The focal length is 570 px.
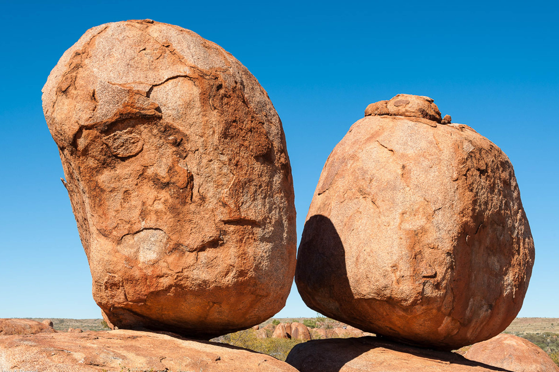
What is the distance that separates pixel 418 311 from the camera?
6.13 metres

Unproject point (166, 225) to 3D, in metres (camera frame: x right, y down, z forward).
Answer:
(-0.97, 0.34, 4.86)

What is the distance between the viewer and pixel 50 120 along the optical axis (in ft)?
16.3

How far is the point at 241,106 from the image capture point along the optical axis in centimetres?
516

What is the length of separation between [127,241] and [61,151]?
1042mm

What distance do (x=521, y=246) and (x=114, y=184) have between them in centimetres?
517

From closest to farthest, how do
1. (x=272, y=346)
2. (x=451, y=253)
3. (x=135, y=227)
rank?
(x=135, y=227) → (x=451, y=253) → (x=272, y=346)

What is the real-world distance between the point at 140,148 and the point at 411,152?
3219mm

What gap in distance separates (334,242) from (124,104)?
311 centimetres

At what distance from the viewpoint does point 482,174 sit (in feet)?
21.9

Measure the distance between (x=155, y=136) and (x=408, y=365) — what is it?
3.71 m

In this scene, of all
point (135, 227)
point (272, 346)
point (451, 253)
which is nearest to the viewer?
point (135, 227)

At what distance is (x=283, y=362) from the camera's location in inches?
200

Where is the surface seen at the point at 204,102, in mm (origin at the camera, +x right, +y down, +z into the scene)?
(-648, -724, 4914)

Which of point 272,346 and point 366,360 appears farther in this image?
point 272,346

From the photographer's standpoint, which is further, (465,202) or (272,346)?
(272,346)

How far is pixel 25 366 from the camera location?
3.80 meters

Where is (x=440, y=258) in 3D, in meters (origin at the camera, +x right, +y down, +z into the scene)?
(1.73, 0.78, 6.10)

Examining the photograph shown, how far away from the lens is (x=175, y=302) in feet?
16.6

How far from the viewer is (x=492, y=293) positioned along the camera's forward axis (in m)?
6.79

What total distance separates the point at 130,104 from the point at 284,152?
1.55 m

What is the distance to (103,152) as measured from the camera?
4.83 meters

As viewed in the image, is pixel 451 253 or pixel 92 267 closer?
pixel 92 267
